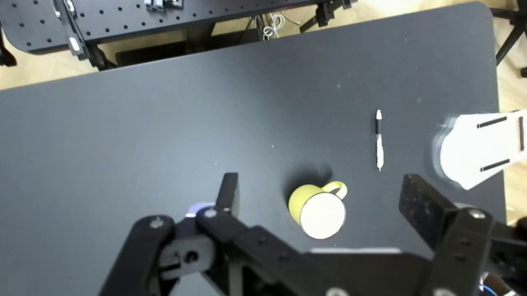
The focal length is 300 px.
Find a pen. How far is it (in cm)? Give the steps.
Location: (379, 114)
Opposite edges: (378, 109), (380, 170)
Size in pixels = sqrt((380 - 378)**2 + (170 - 109)**2) = 61 px
Physical size ~ 14.1 cm
Distance = focal length * physical size / size in pixels = 300 * 14.1 / 61 = 69.3 cm
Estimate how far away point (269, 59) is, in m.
0.60
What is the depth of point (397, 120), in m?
0.70
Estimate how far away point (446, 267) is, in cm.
7.9
